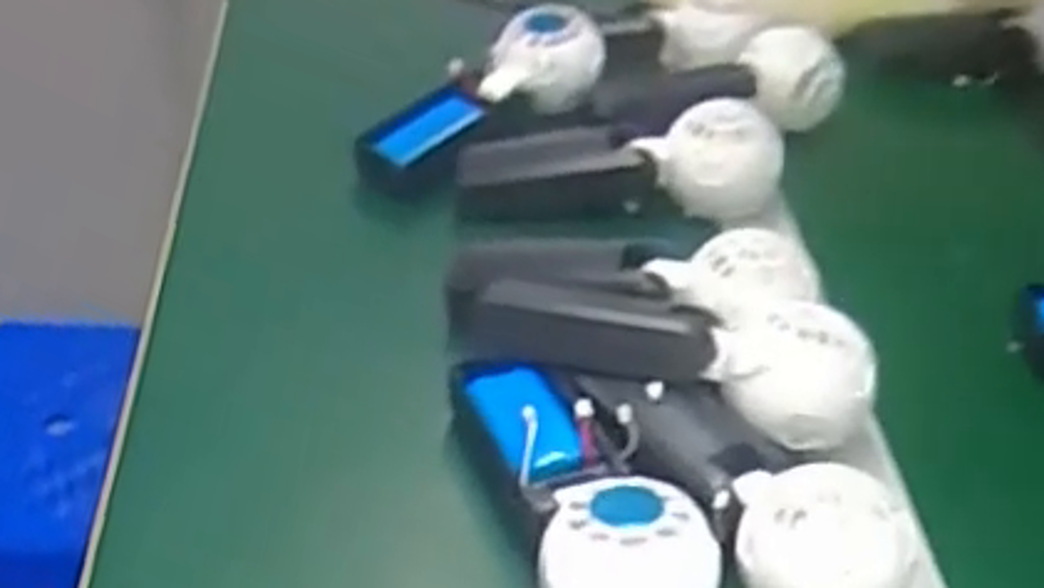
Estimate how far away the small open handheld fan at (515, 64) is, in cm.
80.5
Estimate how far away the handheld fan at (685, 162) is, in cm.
76.1
